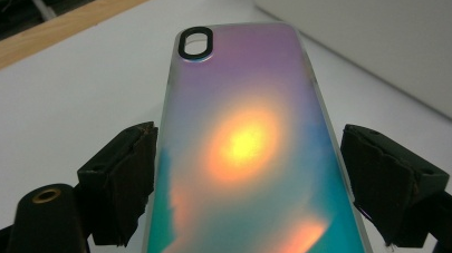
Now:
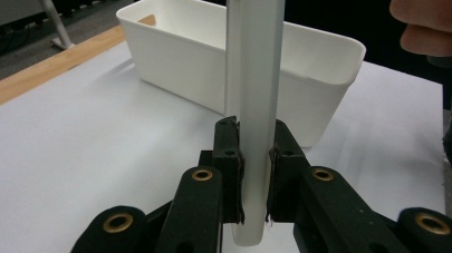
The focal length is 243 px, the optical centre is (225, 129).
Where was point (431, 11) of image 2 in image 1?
out of view
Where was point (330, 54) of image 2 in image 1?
out of view
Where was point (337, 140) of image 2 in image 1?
out of view
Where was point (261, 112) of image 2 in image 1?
moved
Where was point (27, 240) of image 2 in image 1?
hidden
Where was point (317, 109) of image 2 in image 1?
out of view
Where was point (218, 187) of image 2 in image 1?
on the gripper
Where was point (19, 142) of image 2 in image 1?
[131, 54]
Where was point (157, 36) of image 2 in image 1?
out of view
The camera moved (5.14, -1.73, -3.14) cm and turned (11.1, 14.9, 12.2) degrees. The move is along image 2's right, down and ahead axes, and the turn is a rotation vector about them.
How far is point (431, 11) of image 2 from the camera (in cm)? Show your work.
Match in image 1: out of view, so can't triangulate
Estimated depth ~ 13.7 cm
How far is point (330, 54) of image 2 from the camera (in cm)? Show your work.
Match in image 1: out of view, so can't triangulate
Estimated depth ~ 27.9 cm
